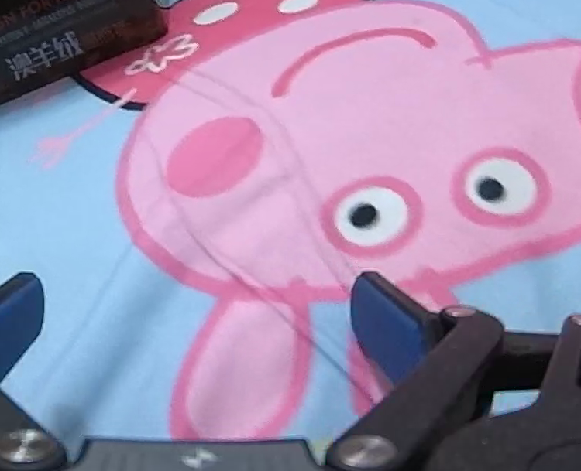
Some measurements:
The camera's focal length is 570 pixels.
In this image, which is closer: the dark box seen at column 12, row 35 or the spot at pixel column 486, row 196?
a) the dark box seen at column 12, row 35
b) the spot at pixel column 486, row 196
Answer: b) the spot at pixel column 486, row 196
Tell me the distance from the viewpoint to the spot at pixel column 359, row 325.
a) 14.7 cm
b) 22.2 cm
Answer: a) 14.7 cm
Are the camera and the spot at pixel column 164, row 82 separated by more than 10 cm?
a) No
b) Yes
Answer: b) Yes
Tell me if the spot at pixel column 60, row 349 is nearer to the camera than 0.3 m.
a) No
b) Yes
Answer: b) Yes
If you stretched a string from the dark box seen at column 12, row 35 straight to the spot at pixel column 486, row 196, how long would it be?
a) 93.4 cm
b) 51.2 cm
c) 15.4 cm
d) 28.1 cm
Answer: d) 28.1 cm
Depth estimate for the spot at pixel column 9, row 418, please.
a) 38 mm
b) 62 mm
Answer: b) 62 mm
